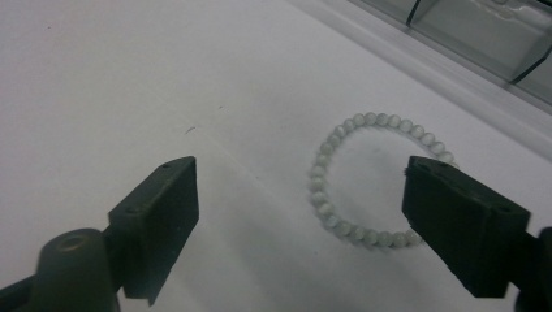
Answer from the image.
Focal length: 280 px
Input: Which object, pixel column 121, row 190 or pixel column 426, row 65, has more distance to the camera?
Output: pixel column 426, row 65
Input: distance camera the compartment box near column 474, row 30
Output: about 152 millimetres
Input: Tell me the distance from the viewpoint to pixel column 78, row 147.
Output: about 139 millimetres
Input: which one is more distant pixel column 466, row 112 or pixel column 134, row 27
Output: pixel column 134, row 27
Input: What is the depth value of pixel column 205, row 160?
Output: about 134 millimetres
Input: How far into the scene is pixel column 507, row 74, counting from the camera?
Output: about 140 millimetres
